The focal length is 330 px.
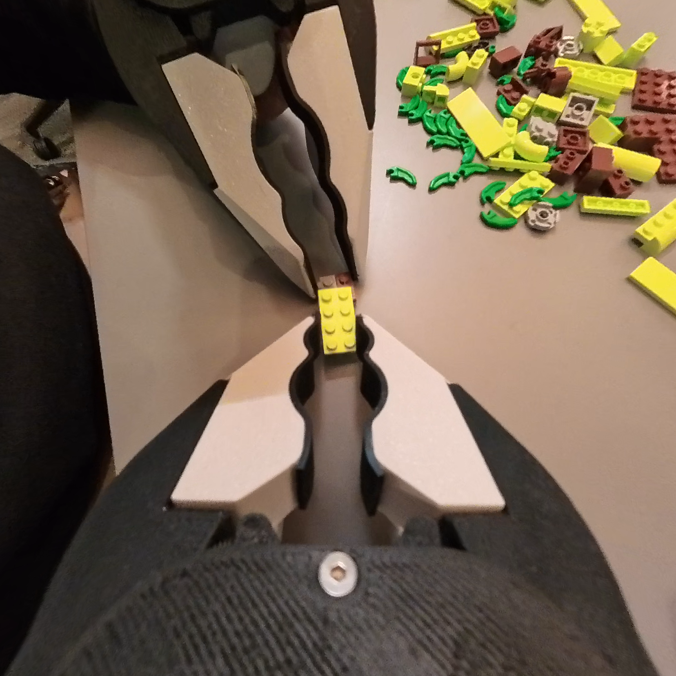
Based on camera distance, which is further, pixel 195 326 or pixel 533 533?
pixel 195 326

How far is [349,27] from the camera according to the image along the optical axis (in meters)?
0.125

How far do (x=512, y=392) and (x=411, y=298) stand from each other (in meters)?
0.064

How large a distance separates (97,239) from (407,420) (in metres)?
0.205

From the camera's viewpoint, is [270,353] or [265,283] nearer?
[270,353]

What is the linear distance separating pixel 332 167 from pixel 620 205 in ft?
0.515

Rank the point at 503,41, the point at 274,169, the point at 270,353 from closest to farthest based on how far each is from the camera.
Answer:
the point at 270,353 < the point at 274,169 < the point at 503,41

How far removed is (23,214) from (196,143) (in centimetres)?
11.8

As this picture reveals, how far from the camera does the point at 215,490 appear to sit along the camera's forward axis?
65 millimetres

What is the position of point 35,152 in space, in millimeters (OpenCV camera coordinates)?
(-1060, -648, 1179)

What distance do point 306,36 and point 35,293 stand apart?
165 mm

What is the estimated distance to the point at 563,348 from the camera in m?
0.155

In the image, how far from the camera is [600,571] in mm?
53

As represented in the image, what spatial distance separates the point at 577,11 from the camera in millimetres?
236

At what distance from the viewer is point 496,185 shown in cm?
18.6

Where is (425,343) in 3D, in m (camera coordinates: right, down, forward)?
(0.043, 0.003, 0.160)

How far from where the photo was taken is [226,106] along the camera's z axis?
12.5 centimetres

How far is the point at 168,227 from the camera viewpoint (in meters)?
0.191

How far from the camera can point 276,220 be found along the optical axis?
0.143 m

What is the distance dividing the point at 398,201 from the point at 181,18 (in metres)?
0.119

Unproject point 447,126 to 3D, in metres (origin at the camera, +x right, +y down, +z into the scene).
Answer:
(0.067, -0.129, 0.204)

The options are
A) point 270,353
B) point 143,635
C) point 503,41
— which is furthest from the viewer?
point 503,41

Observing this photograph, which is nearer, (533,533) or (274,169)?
(533,533)
